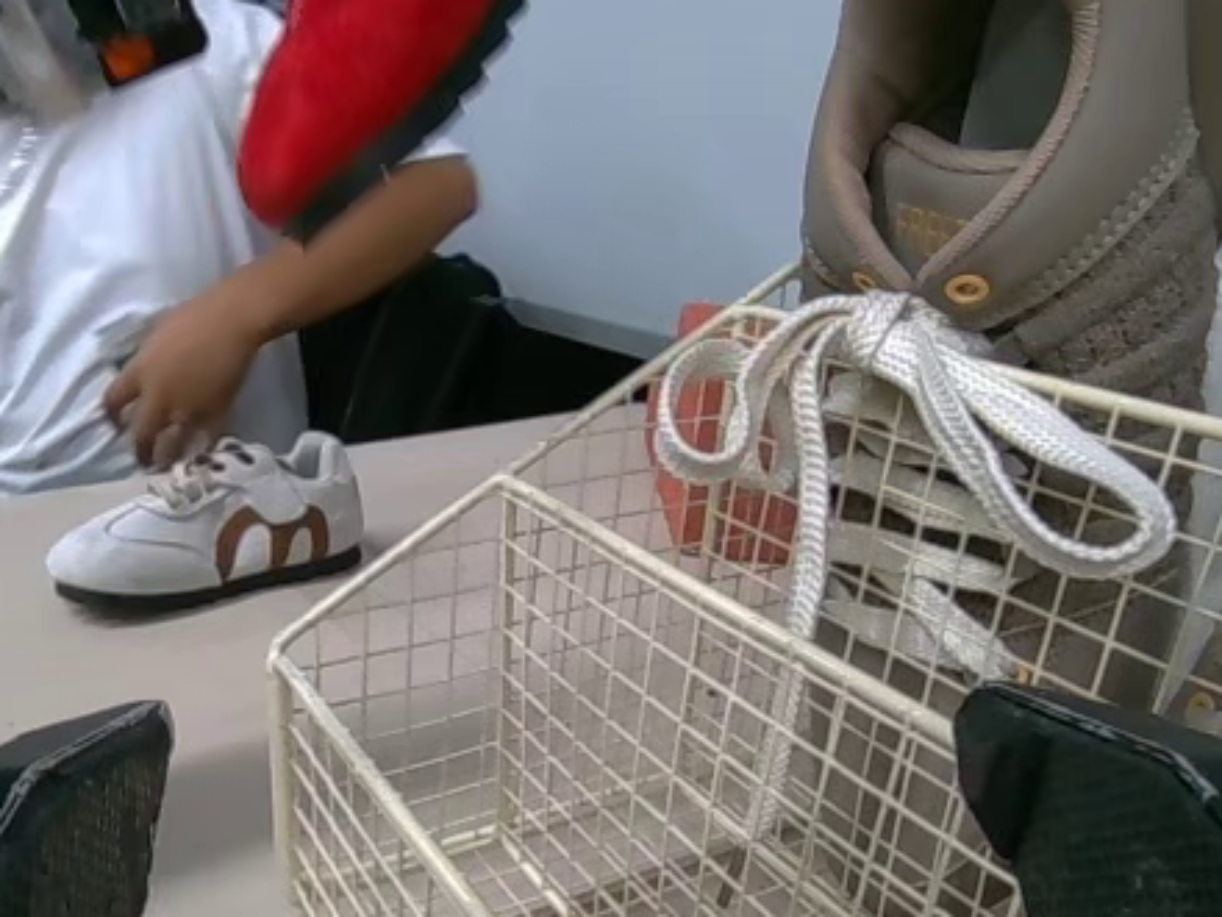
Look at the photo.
farther one between the white shirt at pixel (9, 309) and the white shoe at pixel (243, 518): the white shirt
the white shoe at pixel (243, 518) long side: 0.147 metres
distance the white shirt at pixel (9, 309) to the white shoe at pixel (243, 518): 0.473 metres
estimated width of the white shoe at pixel (243, 518): 0.067 metres
